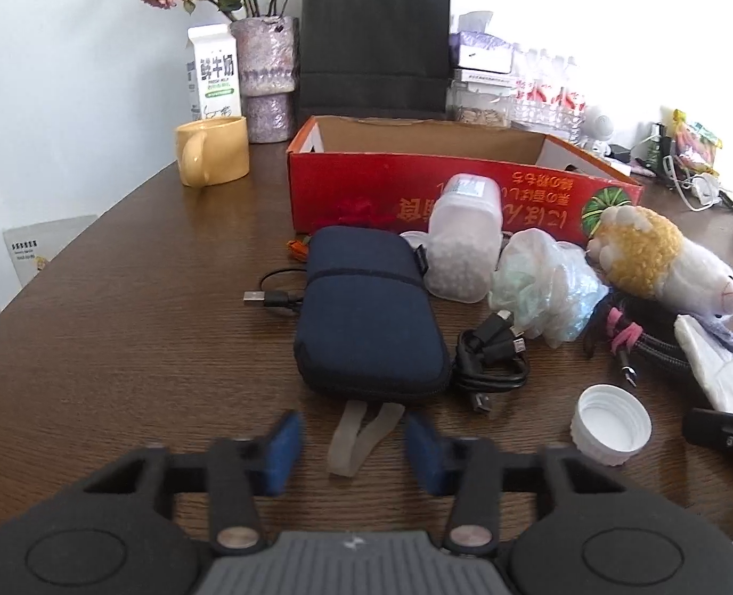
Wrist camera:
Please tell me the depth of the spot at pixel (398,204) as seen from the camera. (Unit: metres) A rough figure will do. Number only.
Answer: 0.31
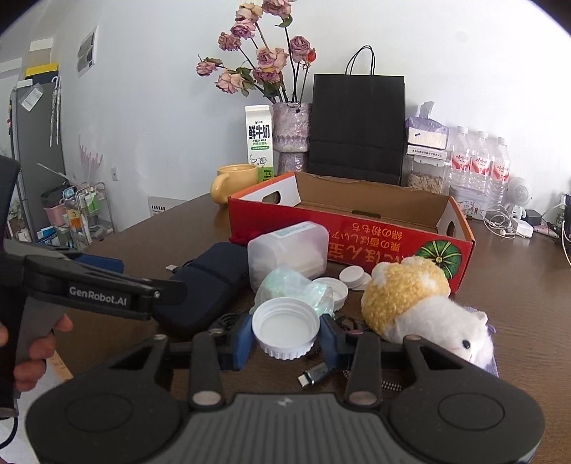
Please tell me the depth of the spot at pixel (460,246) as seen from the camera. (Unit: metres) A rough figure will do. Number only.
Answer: 0.24
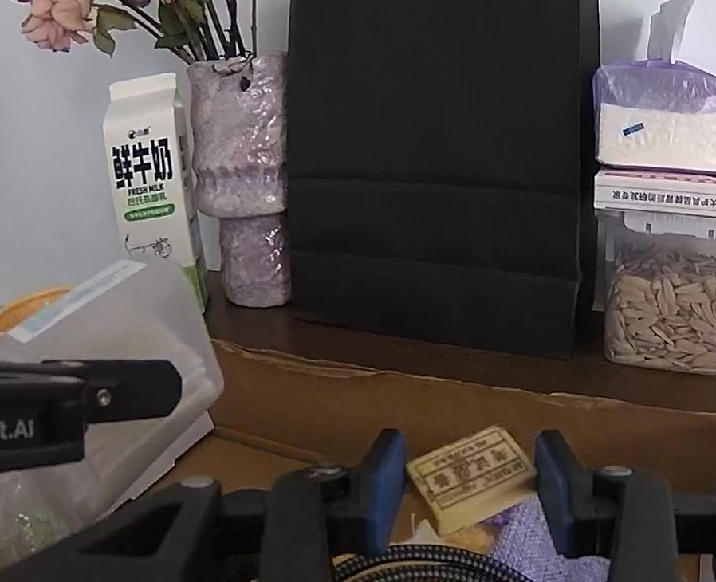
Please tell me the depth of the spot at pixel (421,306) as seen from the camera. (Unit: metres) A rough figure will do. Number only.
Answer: 0.47
